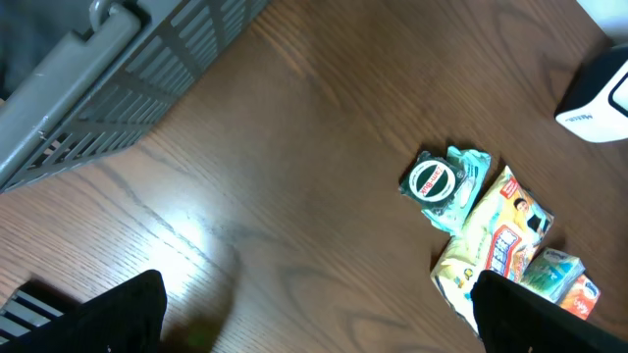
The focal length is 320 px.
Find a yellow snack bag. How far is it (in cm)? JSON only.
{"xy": [506, 226], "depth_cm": 43.6}
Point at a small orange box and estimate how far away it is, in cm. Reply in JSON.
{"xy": [579, 302], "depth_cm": 46.9}
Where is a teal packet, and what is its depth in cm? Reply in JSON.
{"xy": [469, 160], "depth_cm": 42.1}
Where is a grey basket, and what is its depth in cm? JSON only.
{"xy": [66, 122], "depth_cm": 13.4}
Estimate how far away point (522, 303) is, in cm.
7.2
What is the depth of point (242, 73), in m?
0.391
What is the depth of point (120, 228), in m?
0.385
